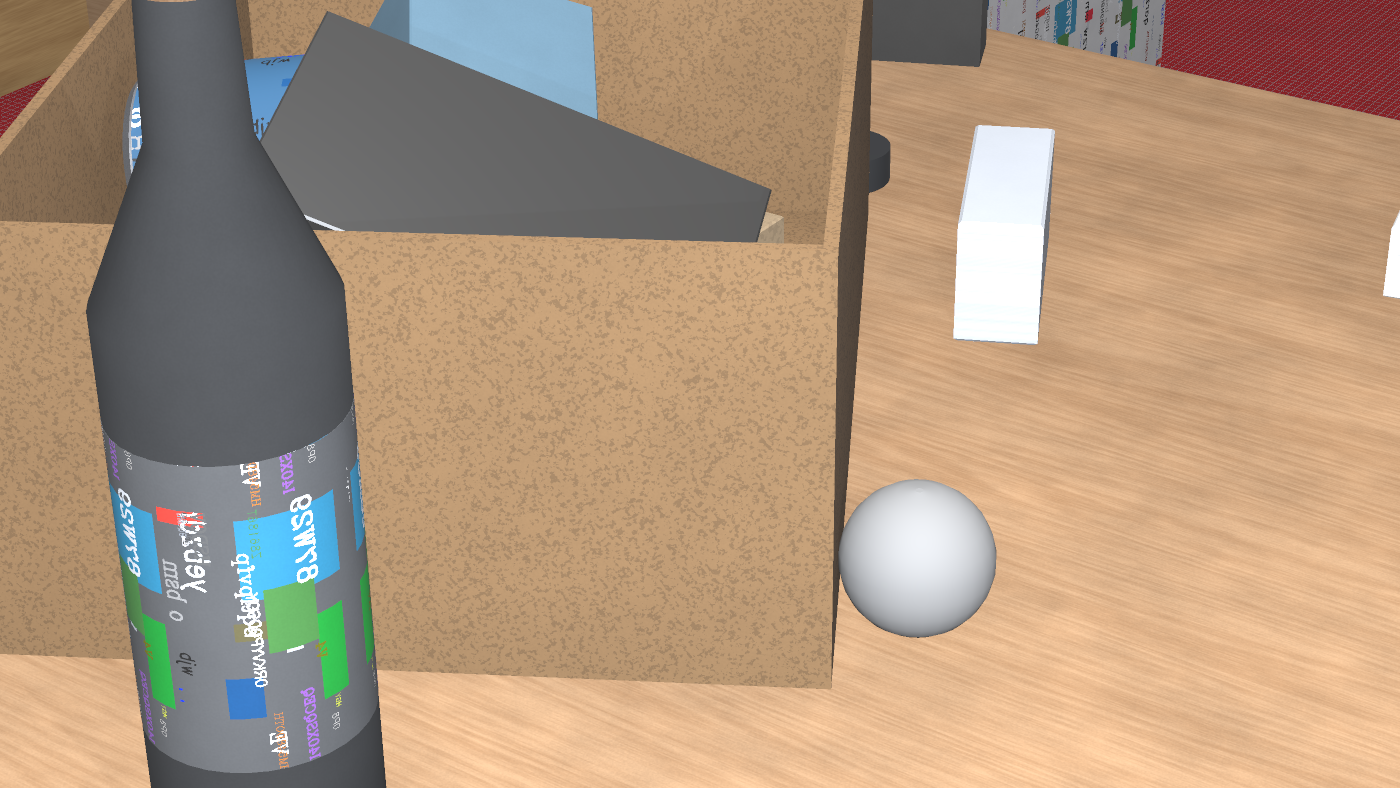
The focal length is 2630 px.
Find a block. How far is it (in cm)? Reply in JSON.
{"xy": [1004, 235], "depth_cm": 112.6}
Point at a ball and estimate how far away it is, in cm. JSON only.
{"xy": [917, 558], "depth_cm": 91.6}
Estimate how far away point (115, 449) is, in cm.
77.8
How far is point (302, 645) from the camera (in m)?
0.802
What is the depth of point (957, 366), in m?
1.133
